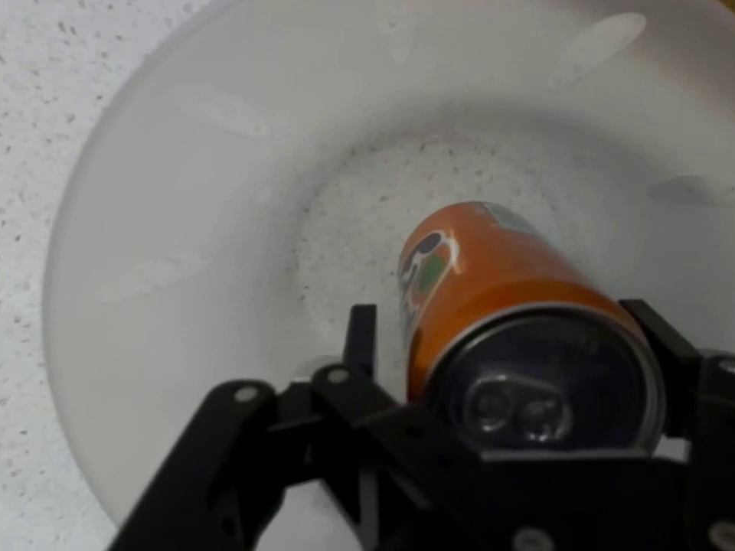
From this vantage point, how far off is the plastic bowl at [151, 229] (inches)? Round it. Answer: ~8 in
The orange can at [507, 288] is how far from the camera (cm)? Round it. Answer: ~13 cm
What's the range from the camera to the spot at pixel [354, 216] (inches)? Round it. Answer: ~9 in
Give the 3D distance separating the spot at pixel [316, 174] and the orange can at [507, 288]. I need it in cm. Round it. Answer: ~11 cm
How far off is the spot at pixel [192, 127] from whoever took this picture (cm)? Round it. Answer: ~21 cm
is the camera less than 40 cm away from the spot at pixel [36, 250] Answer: yes
